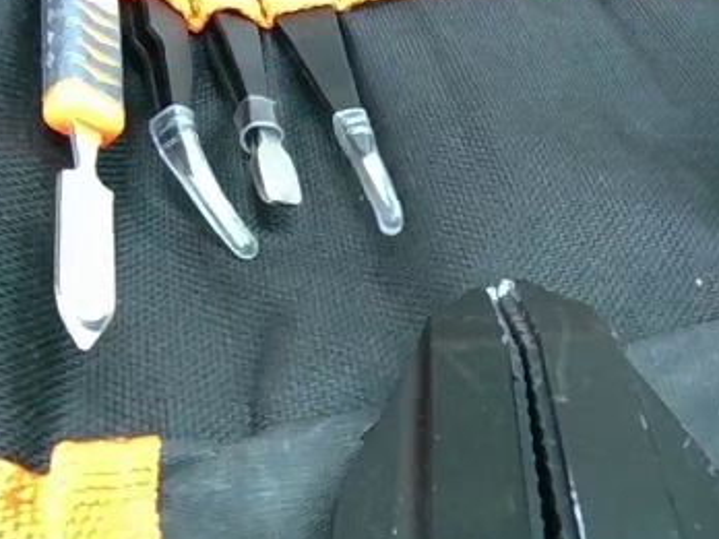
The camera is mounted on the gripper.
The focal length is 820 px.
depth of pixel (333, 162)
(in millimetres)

I'd say 127 mm.

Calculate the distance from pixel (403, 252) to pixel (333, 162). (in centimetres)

About 2.1 cm.

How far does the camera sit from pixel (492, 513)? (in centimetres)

I'd estimate 6.0 cm.

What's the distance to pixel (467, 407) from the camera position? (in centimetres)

Estimated at 6.9 cm.

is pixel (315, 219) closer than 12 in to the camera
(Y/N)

Y

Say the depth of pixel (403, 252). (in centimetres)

Estimated at 11.5 cm.

